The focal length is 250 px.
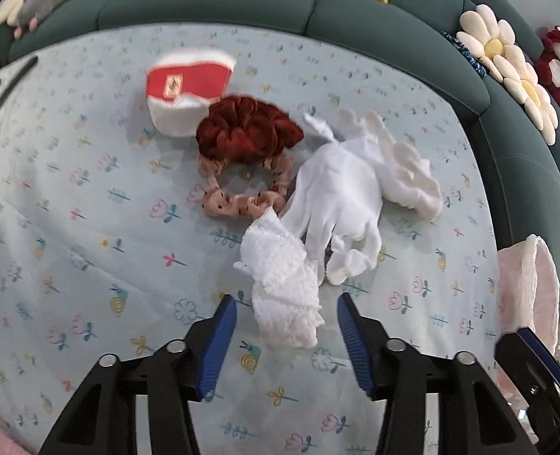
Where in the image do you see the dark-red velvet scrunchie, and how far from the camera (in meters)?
(249,130), 0.152 meters

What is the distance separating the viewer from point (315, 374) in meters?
0.15

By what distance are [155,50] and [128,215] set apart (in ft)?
0.78

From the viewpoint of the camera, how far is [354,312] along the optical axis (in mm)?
101

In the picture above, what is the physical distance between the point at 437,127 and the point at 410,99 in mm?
56

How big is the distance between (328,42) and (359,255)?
663 millimetres

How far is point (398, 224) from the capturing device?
0.20 meters

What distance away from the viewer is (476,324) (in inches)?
7.13

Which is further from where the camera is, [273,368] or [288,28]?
[288,28]

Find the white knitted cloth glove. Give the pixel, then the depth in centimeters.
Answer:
(341, 202), 16.2 centimeters

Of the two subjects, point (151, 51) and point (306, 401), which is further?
point (151, 51)

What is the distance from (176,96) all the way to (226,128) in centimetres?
6.7

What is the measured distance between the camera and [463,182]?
0.24m

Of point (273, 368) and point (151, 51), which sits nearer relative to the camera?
point (273, 368)

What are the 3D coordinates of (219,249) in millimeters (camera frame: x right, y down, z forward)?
(-41, 15, 165)

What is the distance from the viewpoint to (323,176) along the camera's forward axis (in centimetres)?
16.7

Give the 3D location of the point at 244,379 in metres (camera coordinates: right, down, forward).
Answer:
(-0.024, 0.099, 0.137)

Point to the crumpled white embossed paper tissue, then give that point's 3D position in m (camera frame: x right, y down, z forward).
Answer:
(285,290), at (0.003, 0.034, 0.132)

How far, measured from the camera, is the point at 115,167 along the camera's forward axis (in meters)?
0.17

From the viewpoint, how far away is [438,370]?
0.06m
